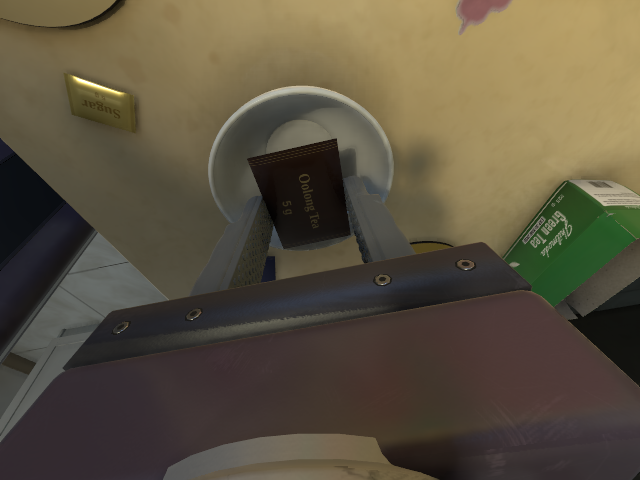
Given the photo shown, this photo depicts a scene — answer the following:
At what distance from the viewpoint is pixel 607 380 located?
0.04m

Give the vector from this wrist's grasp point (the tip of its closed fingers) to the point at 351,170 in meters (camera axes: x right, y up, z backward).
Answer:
(0.035, 0.032, -0.041)

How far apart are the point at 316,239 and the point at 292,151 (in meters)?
0.07

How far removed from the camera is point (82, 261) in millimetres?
1309

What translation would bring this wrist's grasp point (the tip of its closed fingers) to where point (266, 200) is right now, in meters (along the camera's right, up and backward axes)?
(-0.025, 0.000, 0.009)

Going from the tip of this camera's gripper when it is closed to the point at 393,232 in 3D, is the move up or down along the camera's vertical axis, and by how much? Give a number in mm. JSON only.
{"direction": "down", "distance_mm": 22}

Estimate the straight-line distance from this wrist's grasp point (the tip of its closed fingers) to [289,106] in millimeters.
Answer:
67

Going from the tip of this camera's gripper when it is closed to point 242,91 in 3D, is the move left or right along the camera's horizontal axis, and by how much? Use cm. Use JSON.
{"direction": "left", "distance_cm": 4.7}

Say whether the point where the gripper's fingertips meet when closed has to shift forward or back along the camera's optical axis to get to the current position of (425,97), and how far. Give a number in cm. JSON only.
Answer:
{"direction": "forward", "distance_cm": 2.6}

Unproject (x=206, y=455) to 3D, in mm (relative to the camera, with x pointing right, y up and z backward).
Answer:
(-16, -31, -39)

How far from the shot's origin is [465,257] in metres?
0.07

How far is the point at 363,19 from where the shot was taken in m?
0.17

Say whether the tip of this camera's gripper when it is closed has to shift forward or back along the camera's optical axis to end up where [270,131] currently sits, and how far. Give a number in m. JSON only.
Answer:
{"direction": "forward", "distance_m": 0.022}

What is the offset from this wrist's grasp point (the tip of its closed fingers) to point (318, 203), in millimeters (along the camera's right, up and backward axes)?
(8, -1, 5)

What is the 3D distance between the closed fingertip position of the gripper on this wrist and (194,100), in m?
0.11

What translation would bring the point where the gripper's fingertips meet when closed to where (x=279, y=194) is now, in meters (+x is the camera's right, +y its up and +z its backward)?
(-0.016, 0.004, 0.013)

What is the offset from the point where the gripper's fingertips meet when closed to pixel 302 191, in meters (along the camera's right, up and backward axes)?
(-0.002, 0.006, 0.013)

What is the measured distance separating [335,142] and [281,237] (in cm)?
7.8

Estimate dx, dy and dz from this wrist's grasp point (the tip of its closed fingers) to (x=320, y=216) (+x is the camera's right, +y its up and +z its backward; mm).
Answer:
(9, -9, -3)

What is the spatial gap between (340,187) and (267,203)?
0.158 feet
